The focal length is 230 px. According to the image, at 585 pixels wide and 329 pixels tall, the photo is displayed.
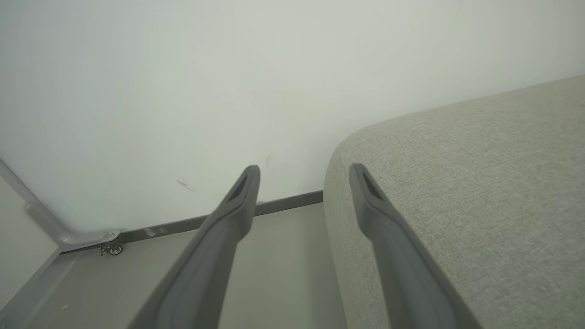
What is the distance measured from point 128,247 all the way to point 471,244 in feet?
3.253

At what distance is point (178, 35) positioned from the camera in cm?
48.3

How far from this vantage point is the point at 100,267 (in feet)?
2.425

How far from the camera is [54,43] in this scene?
471 millimetres

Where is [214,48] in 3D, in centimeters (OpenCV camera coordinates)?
(-18.4, -30.1, 50.1)

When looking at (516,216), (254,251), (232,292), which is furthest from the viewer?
(254,251)

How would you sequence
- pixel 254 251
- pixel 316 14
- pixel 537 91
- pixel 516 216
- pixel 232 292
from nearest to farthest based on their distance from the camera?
pixel 516 216 → pixel 537 91 → pixel 316 14 → pixel 232 292 → pixel 254 251

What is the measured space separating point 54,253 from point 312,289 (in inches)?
34.60

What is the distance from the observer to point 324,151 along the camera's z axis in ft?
2.217

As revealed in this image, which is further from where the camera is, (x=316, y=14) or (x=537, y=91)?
(x=316, y=14)

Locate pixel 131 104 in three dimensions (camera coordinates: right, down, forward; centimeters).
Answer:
(-42.0, -19.5, 56.0)

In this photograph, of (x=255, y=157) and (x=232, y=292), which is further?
(x=255, y=157)

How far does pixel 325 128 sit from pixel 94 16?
0.587 metres

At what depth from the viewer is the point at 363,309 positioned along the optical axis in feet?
0.668

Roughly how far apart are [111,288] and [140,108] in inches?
21.68

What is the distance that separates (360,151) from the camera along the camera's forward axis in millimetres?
315

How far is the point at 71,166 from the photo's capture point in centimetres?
64.2

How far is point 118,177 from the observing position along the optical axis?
0.677 metres

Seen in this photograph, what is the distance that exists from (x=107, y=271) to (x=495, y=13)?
129.9 centimetres

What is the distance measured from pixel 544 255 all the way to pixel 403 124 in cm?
23.4

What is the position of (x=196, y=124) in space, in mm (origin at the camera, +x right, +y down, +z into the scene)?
(-267, -152, 602)

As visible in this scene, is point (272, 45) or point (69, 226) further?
point (69, 226)

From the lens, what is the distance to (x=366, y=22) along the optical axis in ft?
1.589
